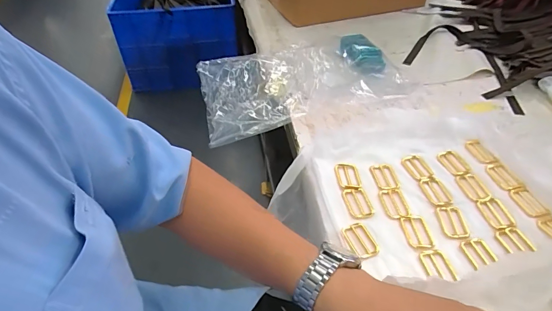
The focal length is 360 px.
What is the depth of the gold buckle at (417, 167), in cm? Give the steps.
Endpoints: (407, 156), (426, 177)
Physical size ≈ 4.0 cm
Apparent size = √((426 − 407)² + (177 − 156)²) = 28 px
Depth = focal length × physical size ÷ apparent size = 360 × 4.0 ÷ 28 = 51.4 cm
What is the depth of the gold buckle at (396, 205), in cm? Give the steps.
Endpoints: (386, 189), (399, 218)
Physical size ≈ 4.0 cm
Apparent size = √((399 − 386)² + (218 − 189)²) = 32 px
Depth = focal length × physical size ÷ apparent size = 360 × 4.0 ÷ 32 = 45.0 cm
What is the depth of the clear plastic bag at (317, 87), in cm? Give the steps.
Endpoints: (206, 119), (412, 83)
Physical size ≈ 38.2 cm
Apparent size = √((412 − 206)² + (119 − 83)²) = 209 px
Depth = focal length × physical size ÷ apparent size = 360 × 38.2 ÷ 209 = 65.8 cm
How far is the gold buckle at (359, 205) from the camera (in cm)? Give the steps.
Endpoints: (350, 188), (365, 218)
Physical size ≈ 4.3 cm
Apparent size = √((365 − 350)² + (218 − 188)²) = 34 px
Depth = focal length × physical size ÷ apparent size = 360 × 4.3 ÷ 34 = 45.5 cm
